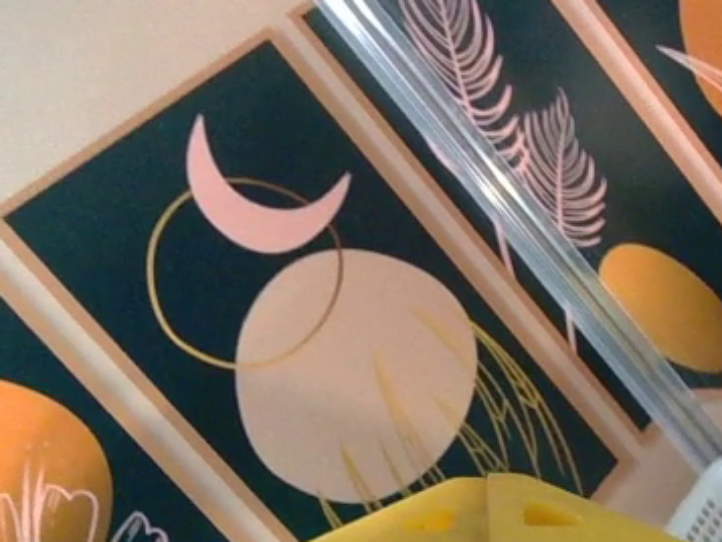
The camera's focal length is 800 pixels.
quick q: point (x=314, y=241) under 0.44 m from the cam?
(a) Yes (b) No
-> (b) No
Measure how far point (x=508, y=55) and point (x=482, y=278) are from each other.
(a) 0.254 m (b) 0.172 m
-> (a) 0.254 m
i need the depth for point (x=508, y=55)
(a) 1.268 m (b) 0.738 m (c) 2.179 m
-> (b) 0.738 m
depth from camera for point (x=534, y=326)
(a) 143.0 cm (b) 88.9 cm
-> (b) 88.9 cm
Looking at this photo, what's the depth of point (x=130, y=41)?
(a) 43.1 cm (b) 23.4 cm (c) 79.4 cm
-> (c) 79.4 cm
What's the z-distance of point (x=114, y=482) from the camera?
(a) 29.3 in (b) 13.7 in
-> (a) 29.3 in
